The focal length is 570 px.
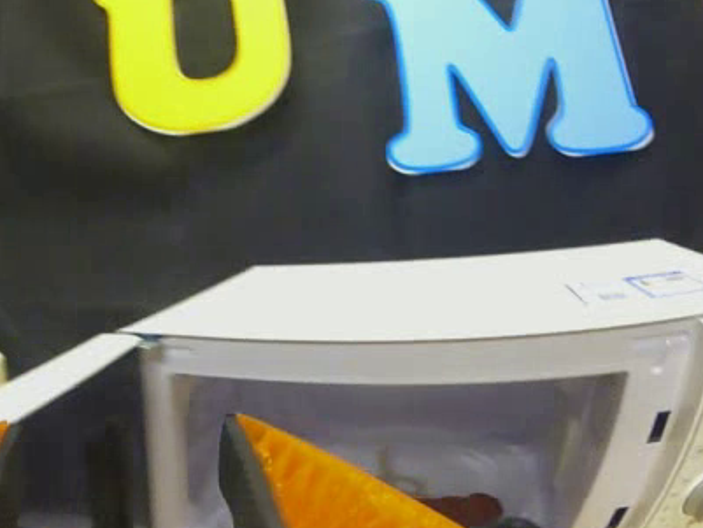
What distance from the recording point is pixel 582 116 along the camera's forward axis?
2.086 feet

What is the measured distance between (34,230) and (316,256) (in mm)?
427

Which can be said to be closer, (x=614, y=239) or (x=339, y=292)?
(x=339, y=292)

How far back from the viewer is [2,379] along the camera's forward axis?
1.602ft

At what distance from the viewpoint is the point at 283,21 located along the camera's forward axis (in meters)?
0.680

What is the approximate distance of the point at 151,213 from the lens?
0.729m

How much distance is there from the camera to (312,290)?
0.416m

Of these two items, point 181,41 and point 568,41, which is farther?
point 181,41

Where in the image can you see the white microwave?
(474, 386)

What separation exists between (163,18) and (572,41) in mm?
557

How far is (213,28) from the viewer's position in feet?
2.285

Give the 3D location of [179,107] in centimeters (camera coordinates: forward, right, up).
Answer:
(71.1, -22.1, 23.8)

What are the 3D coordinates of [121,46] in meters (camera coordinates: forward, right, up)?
(0.716, -0.311, 0.358)

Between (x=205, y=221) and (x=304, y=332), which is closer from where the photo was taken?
(x=304, y=332)

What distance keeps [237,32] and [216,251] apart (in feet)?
1.095

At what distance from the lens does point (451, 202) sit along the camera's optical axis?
0.671 metres

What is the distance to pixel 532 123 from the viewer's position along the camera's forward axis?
2.117 feet

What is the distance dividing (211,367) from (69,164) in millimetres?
608
